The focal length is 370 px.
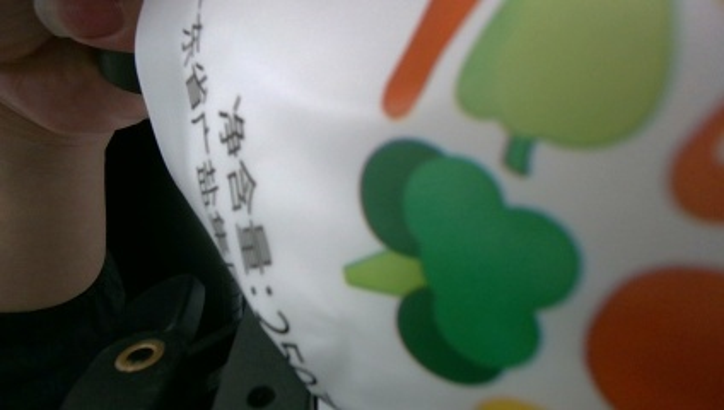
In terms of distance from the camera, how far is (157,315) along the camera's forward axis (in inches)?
10.47

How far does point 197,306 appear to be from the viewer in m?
0.28
